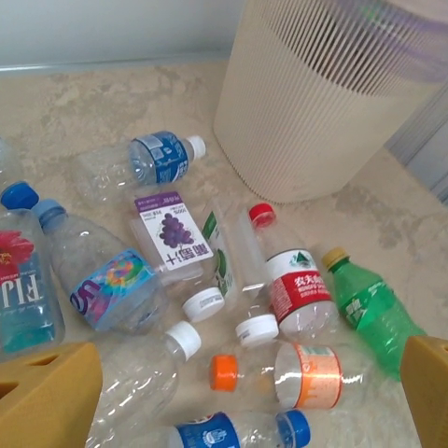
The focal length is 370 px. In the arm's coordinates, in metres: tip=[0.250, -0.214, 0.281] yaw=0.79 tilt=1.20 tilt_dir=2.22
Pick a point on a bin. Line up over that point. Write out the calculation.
Bin: pixel (323, 121)
Going straight down, the gripper lands: below the image
Offset right in the image ≈ 0.124 m
Offset up in the image ≈ 0.311 m
Image right, in the arm's axes = (cos(yaw), sin(yaw)) = (cos(0.79), sin(0.79)) = (0.704, 0.710)
Image up, in the arm's axes = (-sin(yaw), cos(yaw)) = (-0.710, 0.704)
Move = offset right × image right + offset up × image up = 0.124 × (0.704, 0.710) + 0.311 × (-0.710, 0.704) = (-0.134, 0.307) m
Target = tip + move = (0.250, -0.214) + (-0.134, 0.307) = (0.116, 0.093) m
Length of the move = √((-0.134)² + 0.307²) = 0.335 m
Lined up before moving (within 0.02 m)? 0.335 ≥ 0.02, so no
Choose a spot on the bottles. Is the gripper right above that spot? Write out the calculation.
Bottles: pixel (295, 289)
Going straight down, the gripper lands: below the image
Offset right in the image ≈ 0.122 m
Offset up in the image ≈ 0.153 m
Image right, in the arm's axes = (cos(yaw), sin(yaw)) = (cos(0.79), sin(0.79)) = (0.704, 0.710)
Image up, in the arm's axes = (-sin(yaw), cos(yaw)) = (-0.710, 0.704)
Move = offset right × image right + offset up × image up = 0.122 × (0.704, 0.710) + 0.153 × (-0.710, 0.704) = (-0.023, 0.194) m
Target = tip + move = (0.250, -0.214) + (-0.023, 0.194) = (0.227, -0.020) m
Length of the move = √((-0.023)² + 0.194²) = 0.195 m
Lined up (within 0.02 m)? 0.195 ≥ 0.02, so no
